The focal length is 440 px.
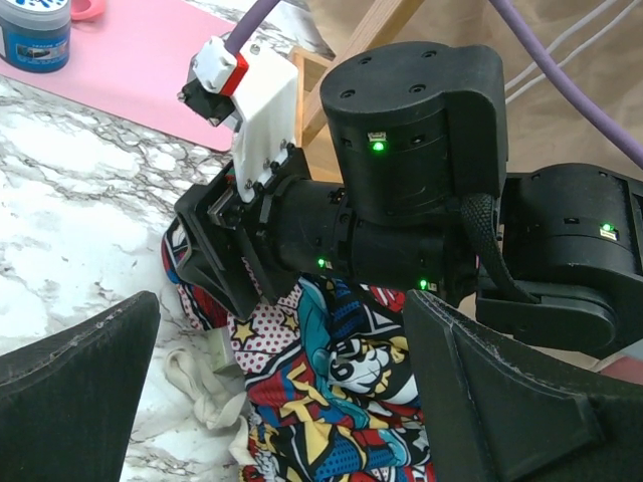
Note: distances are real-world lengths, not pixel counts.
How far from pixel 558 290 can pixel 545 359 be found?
0.102 metres

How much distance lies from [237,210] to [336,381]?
166mm

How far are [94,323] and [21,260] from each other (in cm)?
29.4

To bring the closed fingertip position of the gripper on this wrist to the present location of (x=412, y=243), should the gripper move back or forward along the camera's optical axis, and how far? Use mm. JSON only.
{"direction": "forward", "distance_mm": 58}

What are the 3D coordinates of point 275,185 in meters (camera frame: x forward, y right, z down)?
(0.251, -0.027, -0.032)

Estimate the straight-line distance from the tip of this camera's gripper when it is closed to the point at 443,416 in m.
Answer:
0.063

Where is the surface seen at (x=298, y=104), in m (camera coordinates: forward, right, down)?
(0.496, -0.026, -0.155)

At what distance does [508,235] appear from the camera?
207mm

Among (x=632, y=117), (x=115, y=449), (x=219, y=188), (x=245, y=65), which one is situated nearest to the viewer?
(x=115, y=449)

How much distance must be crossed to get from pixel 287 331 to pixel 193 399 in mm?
117

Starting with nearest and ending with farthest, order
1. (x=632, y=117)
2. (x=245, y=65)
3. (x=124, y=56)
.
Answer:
(x=245, y=65), (x=632, y=117), (x=124, y=56)

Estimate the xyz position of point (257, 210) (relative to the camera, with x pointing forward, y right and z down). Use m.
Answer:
(0.243, -0.036, -0.017)

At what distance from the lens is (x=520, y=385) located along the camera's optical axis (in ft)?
0.242

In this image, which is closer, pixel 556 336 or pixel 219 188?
pixel 556 336

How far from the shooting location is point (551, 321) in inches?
7.11

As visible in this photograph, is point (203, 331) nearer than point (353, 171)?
No

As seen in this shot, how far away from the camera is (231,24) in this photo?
0.576 meters

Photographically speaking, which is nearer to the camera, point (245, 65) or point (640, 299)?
point (640, 299)

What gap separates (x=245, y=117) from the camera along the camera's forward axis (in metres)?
0.208

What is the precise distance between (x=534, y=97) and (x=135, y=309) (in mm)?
449

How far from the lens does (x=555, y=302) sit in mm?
176

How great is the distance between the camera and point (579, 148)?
0.419 m

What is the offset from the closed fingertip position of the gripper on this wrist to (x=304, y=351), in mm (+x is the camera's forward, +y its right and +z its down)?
(176, 0, 62)

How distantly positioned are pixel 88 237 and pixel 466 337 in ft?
1.180

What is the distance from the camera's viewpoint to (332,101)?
0.170 m

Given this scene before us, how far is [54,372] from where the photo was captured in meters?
0.081

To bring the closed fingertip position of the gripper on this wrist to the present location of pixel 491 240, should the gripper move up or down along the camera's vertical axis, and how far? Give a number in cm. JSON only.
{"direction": "up", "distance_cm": 2.1}
